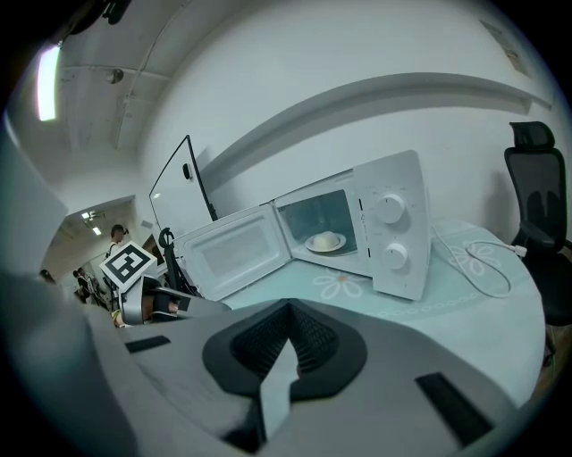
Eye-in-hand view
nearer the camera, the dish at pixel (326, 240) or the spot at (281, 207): the dish at pixel (326, 240)
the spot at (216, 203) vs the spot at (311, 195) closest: the spot at (311, 195)
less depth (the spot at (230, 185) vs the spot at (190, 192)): the spot at (190, 192)
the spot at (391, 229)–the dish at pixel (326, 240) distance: 24.4 cm
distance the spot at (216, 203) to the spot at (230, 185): 26.5 cm
